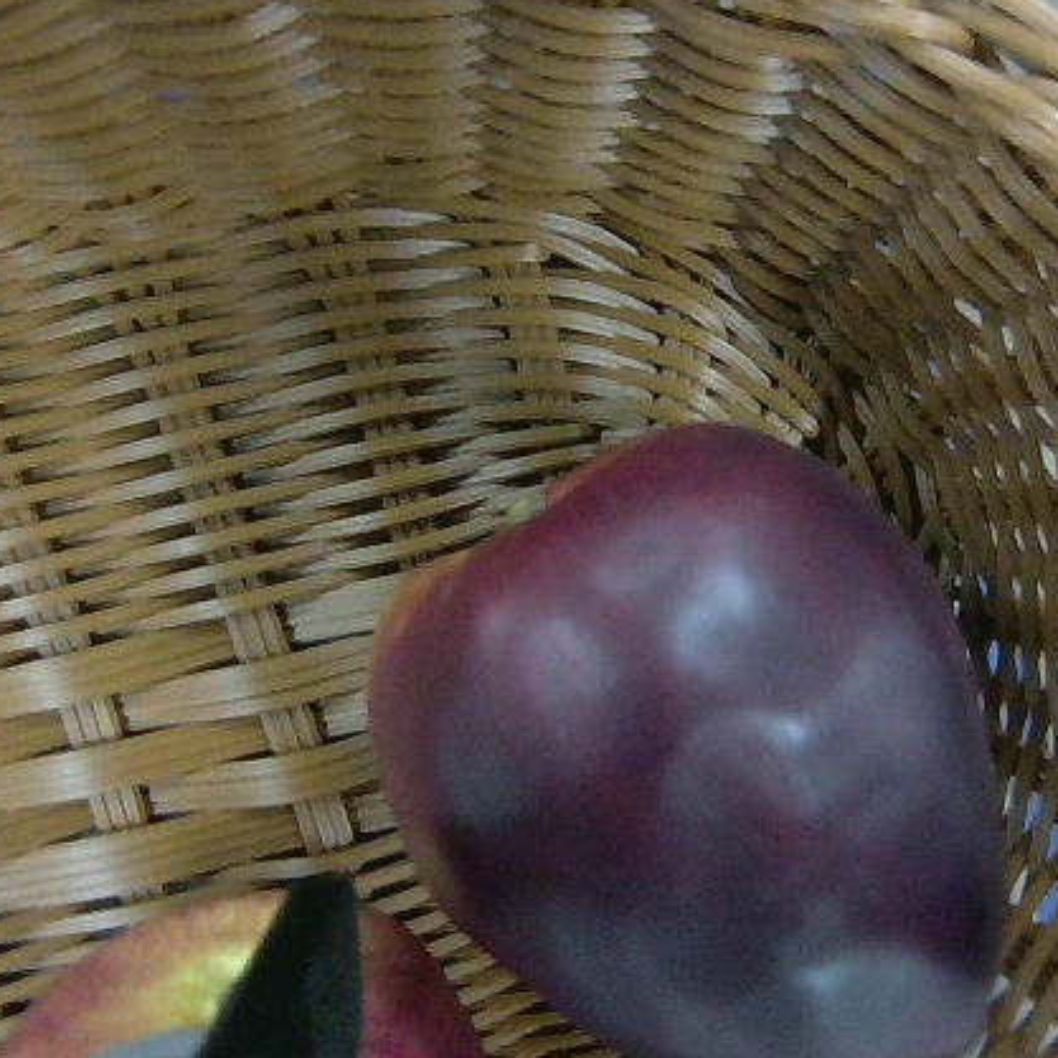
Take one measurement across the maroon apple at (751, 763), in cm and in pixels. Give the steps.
Real size: about 8.1 cm
Edges: (427, 883), (975, 681)
Apparent size = sqrt((975 - 427)^2 + (883 - 681)^2) = 584 px
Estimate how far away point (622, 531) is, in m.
0.146
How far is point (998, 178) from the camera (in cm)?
15.9
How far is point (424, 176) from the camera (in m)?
0.198
